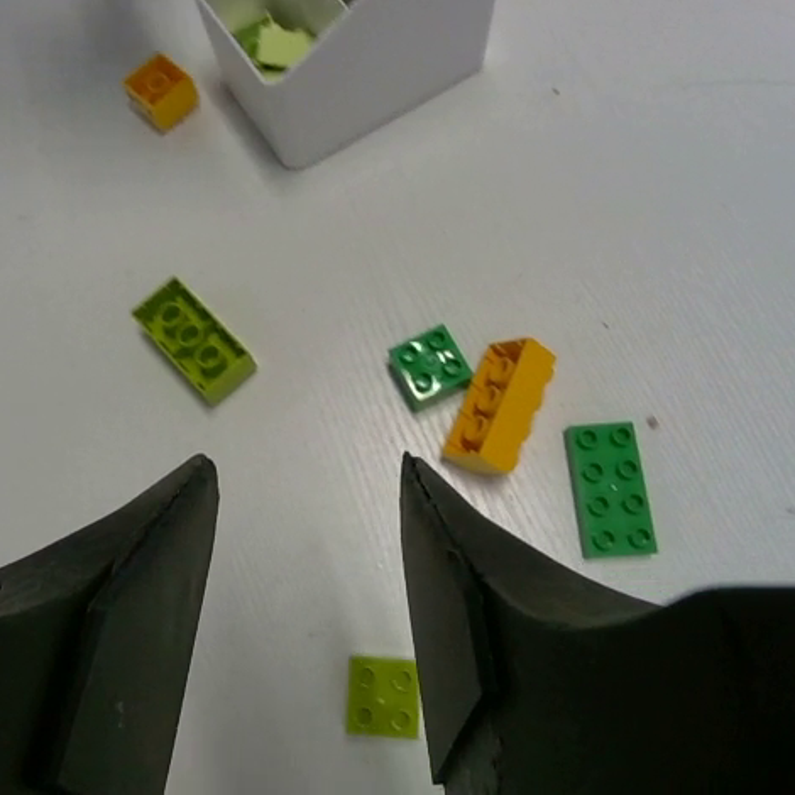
- Before I do anything, I need to know how wide the small orange lego at (159, 88) is. In inches, please. Digits only.
= 1.4
- How much is the width of the green brick at (183, 328) in inches? Digits only.
= 1.3
- Give me the range from the camera to the small green lego at (381, 702). In inches, please. Digits only.
= 11.2
- Let me know the depth of the small orange lego at (159, 88). In inches, please. Digits only.
= 15.6
- Estimate the physical length of the green brick at (183, 328) from the picture. In inches, please. Digits only.
= 2.7
